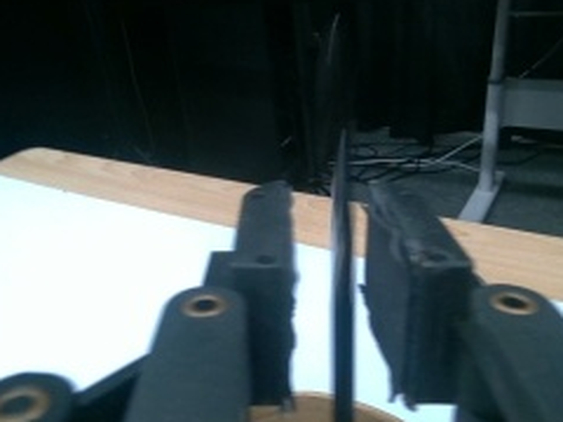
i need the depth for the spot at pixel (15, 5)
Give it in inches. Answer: The depth is 49.2 in.
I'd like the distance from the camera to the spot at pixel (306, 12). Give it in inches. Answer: The camera is 55.0 in from the spot at pixel (306, 12).
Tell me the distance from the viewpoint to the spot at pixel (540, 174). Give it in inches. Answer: Looks like 67.5 in.
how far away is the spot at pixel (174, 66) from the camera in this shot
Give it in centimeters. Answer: Somewhere near 144.0 cm.
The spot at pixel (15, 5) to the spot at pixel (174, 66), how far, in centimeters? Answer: Estimated: 42.0 cm.
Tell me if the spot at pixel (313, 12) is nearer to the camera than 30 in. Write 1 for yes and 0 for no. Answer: 0
